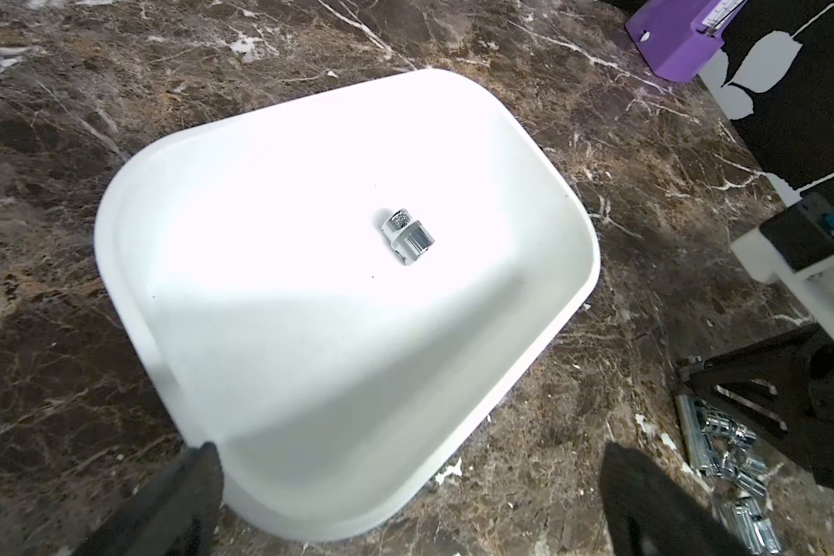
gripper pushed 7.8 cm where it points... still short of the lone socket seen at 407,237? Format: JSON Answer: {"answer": true}
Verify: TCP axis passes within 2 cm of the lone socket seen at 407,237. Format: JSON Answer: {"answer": false}
